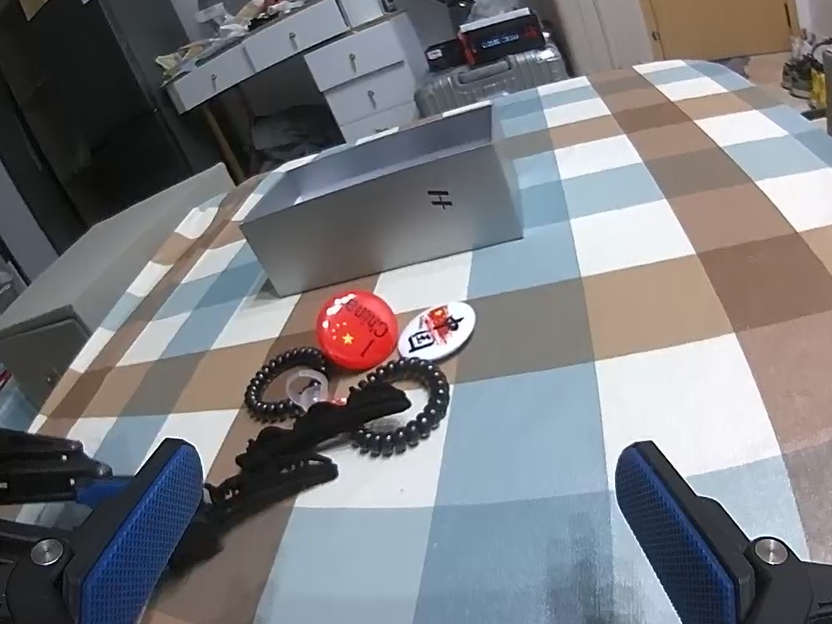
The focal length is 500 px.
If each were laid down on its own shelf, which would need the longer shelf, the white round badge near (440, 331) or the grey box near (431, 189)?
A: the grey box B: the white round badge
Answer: A
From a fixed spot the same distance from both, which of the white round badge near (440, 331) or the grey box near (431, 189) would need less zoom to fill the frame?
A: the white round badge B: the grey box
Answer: B
